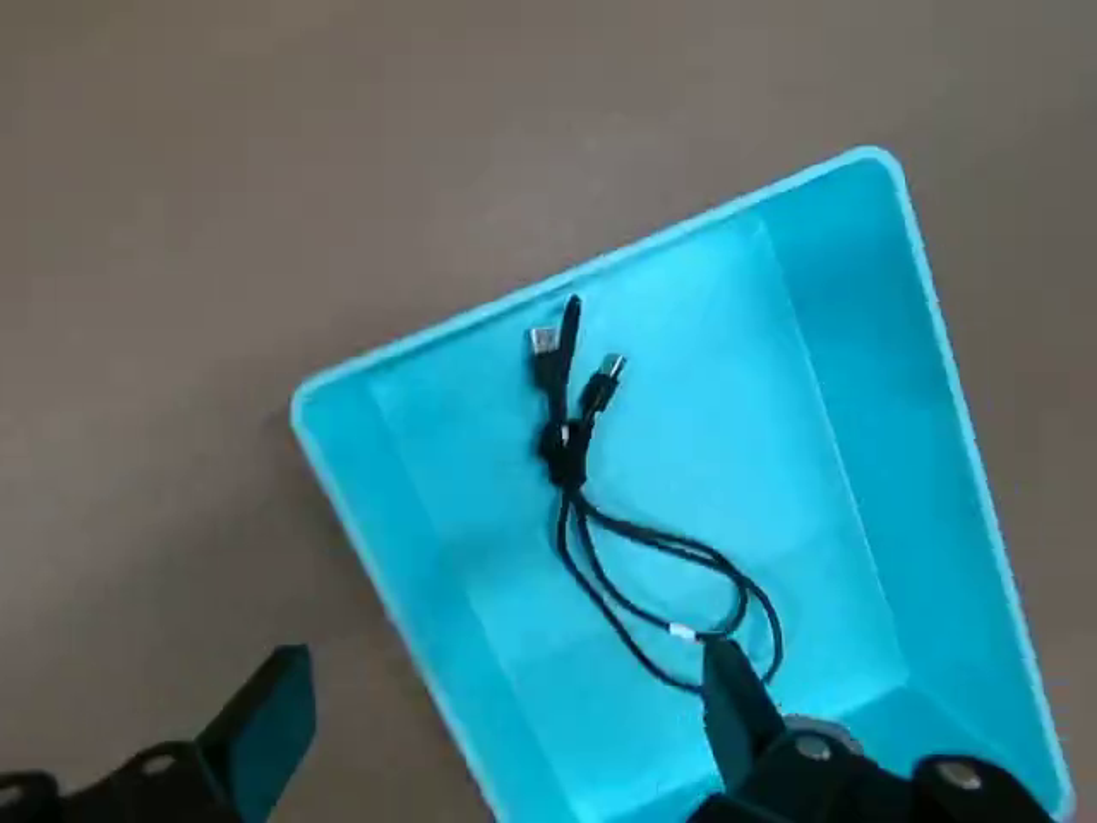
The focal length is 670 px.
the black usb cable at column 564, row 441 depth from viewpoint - 33.6 cm
